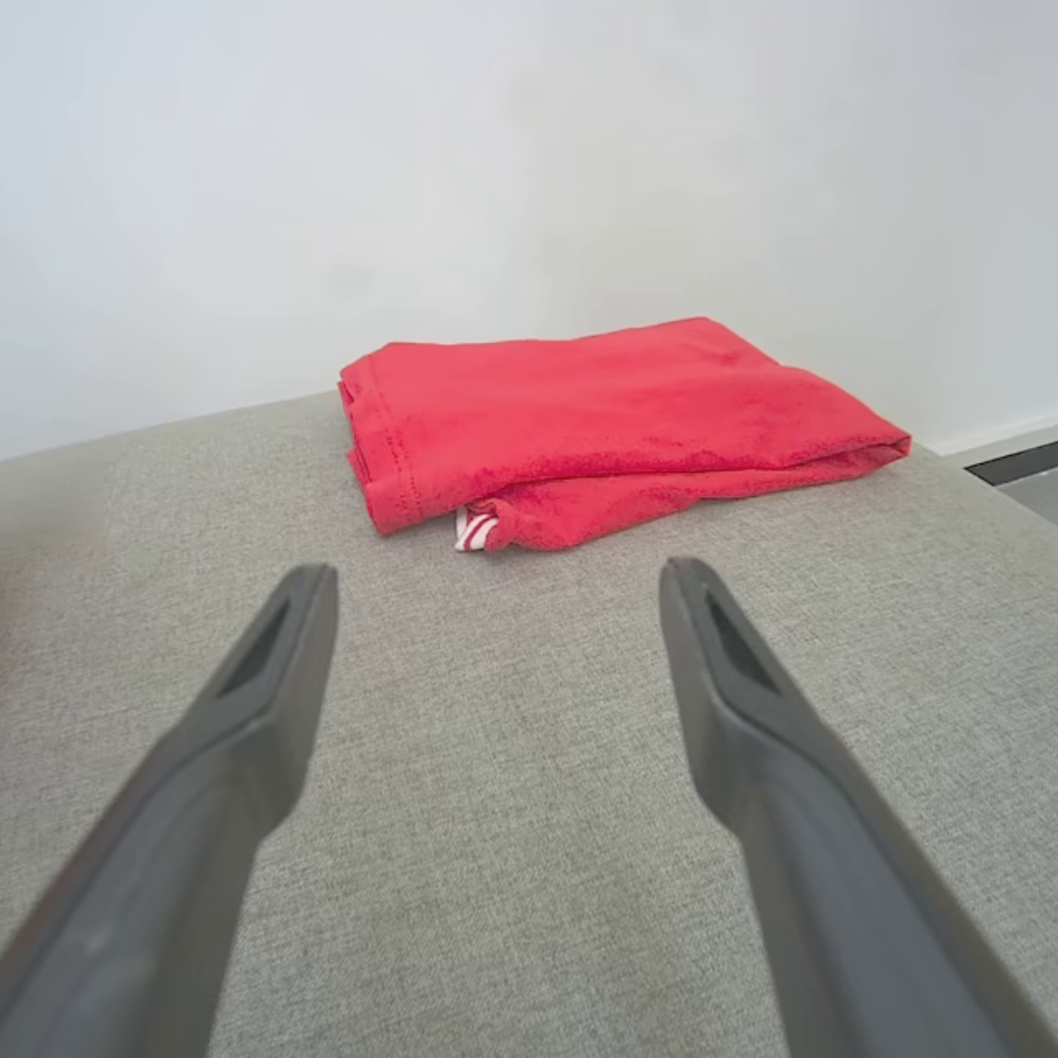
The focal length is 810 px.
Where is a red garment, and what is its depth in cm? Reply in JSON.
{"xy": [572, 439], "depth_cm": 30.6}
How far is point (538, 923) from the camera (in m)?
0.184
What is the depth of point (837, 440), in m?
0.316
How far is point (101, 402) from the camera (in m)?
0.562
